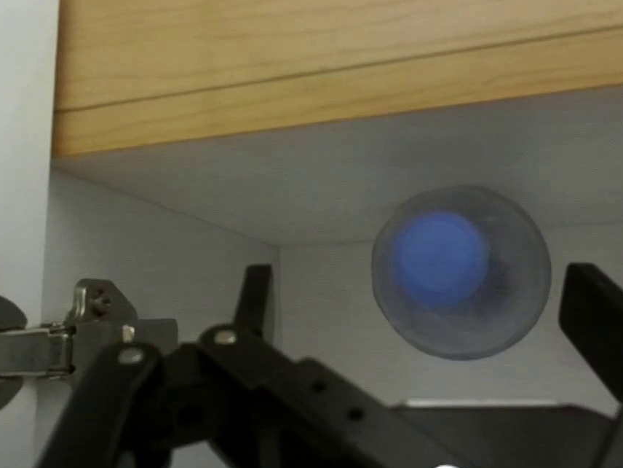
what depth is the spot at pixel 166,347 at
22.0 centimeters.
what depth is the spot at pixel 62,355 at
16.6 centimeters.
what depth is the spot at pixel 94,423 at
9.0 centimeters.
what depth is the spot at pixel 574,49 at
14.9 centimeters.
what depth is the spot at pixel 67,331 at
16.9 centimeters.
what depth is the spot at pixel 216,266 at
33.2 centimeters.
